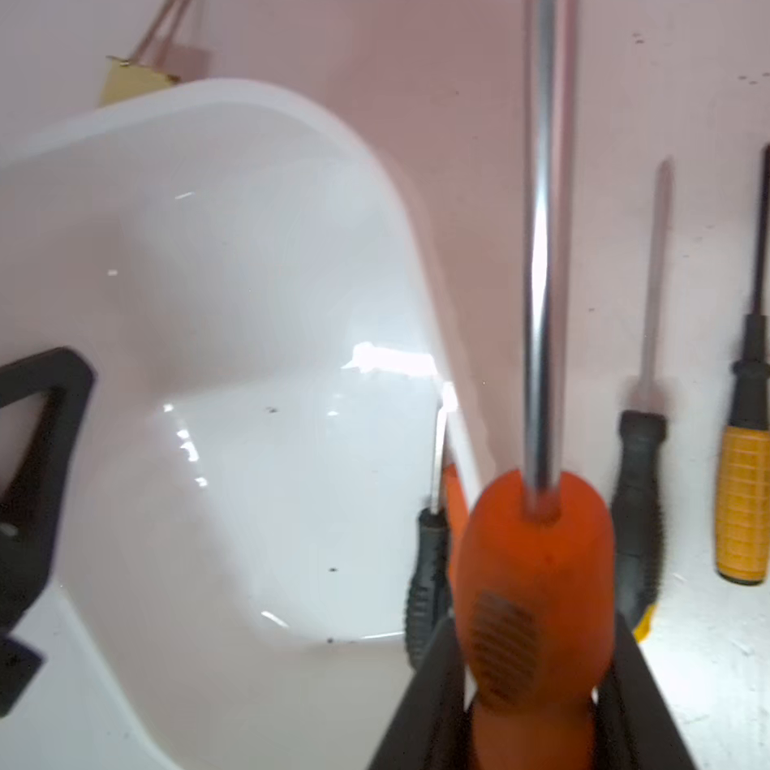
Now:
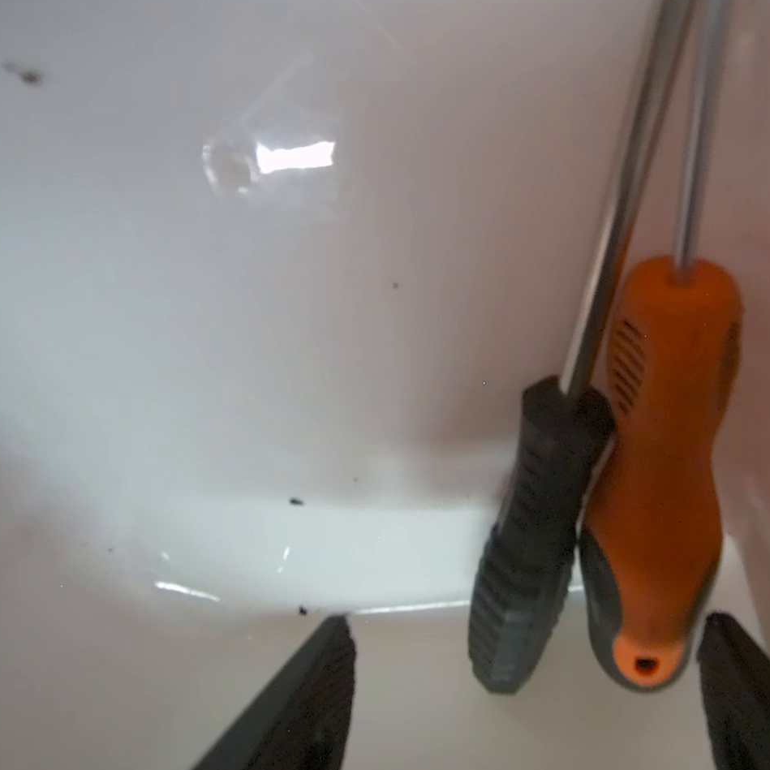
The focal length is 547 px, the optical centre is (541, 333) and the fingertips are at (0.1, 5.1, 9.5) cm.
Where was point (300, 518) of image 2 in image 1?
[334, 581]
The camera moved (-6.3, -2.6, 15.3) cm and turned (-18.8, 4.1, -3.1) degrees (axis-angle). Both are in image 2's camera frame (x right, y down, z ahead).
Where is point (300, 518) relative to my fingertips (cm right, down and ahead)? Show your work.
In image 1: (334, 581)
Lens distortion: small, but non-square pixels can throw off triangulation
Estimated depth ≈ 12.4 cm
Right of the camera ≈ -5.5 cm
Down from the camera ≈ 3.9 cm
From the fingertips = (right, down, depth) - fingertips = (-5.5, 3.9, 12.4) - (0.1, 5.1, 9.5) = (-5.6, -1.2, 2.9) cm
Is that point where the fingertips would close? no
